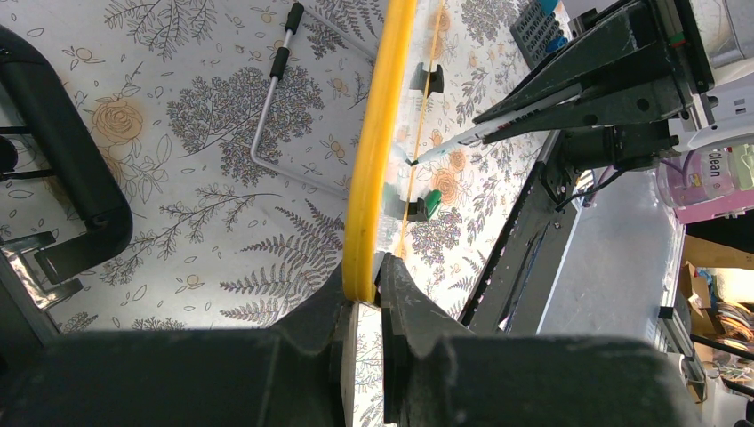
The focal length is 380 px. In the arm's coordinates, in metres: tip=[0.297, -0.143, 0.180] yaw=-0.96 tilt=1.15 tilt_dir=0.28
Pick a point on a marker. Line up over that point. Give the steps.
Marker: at (498, 124)
Going straight down, the gripper lands at: (239, 273)
Gap right in the picture ≈ 0.132 m
Gap up in the picture ≈ 0.104 m
Picture right, in the arm's axes = (cos(yaw), sin(yaw)) = (cos(-0.96), sin(-0.96)) = (0.574, -0.819)
Picture up, in the arm's axes = (-sin(yaw), cos(yaw)) = (0.819, 0.574)
Move = gap right * picture right + gap up * picture up = 0.132 * (0.574, -0.819) + 0.104 * (0.819, 0.574) = (0.161, -0.048) m
New position = tip + move = (0.297, -0.143) + (0.161, -0.048) = (0.458, -0.191) m
Distance to move = sqrt(0.161^2 + (-0.048)^2) = 0.168 m
Lined up before moving (within 0.02 m)? 0.168 >= 0.02, so no
